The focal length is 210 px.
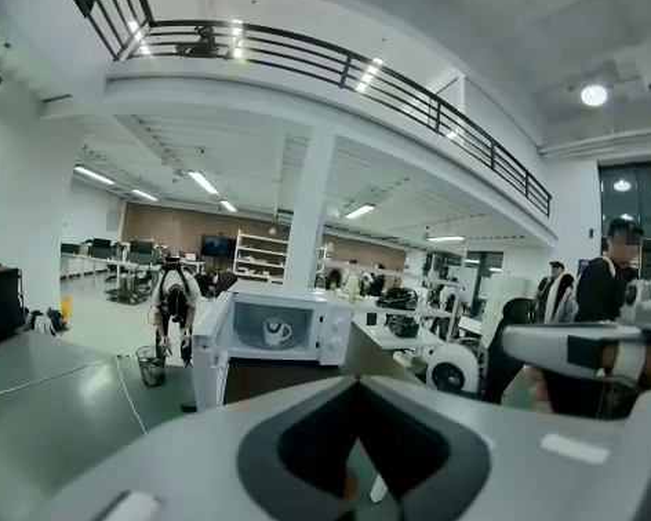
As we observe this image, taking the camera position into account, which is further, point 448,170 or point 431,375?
point 448,170

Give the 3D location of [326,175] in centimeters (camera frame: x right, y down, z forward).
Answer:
(-0.5, -73.5, 176.4)

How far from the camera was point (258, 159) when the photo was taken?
3.101m

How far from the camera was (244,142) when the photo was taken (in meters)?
2.620

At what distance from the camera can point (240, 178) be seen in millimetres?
4066

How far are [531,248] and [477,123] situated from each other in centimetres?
325.0

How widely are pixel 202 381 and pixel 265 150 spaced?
310.8 cm

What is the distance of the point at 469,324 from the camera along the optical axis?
470.1cm

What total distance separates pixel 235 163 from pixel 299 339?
3536 mm

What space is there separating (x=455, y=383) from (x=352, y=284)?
3696 millimetres

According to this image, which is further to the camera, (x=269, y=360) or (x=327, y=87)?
(x=327, y=87)

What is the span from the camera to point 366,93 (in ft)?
6.837

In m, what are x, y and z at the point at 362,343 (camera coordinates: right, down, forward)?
(0.181, 0.428, 1.000)

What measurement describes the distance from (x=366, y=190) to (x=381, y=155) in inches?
68.95

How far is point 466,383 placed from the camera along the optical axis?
752 millimetres

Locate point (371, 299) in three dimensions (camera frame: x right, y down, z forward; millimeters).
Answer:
(549, 472, 2419)

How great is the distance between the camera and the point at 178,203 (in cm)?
540.2

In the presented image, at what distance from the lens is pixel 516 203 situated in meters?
2.375

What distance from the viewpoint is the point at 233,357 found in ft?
2.148

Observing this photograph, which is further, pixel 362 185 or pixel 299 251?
pixel 362 185

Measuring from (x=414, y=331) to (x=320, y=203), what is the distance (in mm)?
1878

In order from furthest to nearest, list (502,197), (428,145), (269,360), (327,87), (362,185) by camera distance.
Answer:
(362,185), (502,197), (428,145), (327,87), (269,360)

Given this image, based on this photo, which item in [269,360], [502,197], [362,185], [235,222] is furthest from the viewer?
[235,222]
